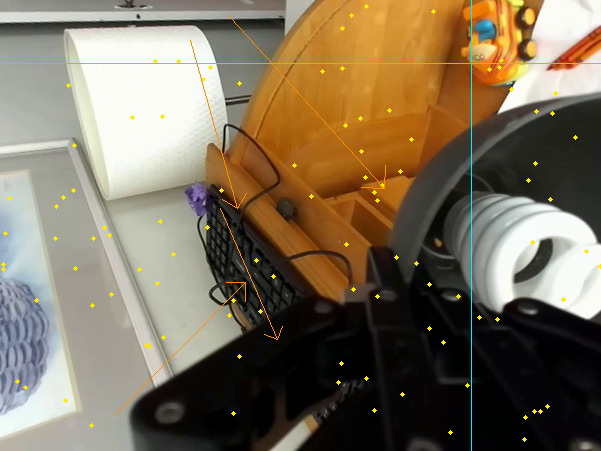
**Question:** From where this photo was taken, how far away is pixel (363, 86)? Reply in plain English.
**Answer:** Measured from the camera, pixel (363, 86) is 28.4 inches away.

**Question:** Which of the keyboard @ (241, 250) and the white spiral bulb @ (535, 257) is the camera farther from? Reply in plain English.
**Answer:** As for the keyboard @ (241, 250) and the white spiral bulb @ (535, 257), the farther away is the keyboard.

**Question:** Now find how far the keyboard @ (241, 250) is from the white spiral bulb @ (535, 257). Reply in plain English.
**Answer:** The 3D distance between the white spiral bulb @ (535, 257) and the keyboard @ (241, 250) comes to 17.0 inches.

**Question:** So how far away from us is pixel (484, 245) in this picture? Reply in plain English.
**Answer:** Along the camera's viewing axis, pixel (484, 245) is 7.0 inches out.

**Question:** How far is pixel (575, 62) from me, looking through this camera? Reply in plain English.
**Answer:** The z-distance from the camera to pixel (575, 62) is 23.7 inches.

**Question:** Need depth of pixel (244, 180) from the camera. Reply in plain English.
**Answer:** In this image, the depth of pixel (244, 180) is roughly 23.9 inches.

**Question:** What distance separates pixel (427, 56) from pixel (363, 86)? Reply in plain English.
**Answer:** The distance separating pixel (427, 56) and pixel (363, 86) is roughly 5.1 inches.

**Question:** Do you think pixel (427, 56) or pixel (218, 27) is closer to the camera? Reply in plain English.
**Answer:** The nearer to the camera, of pixel (427, 56) and pixel (218, 27), is pixel (427, 56).

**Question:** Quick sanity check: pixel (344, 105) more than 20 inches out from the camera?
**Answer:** yes

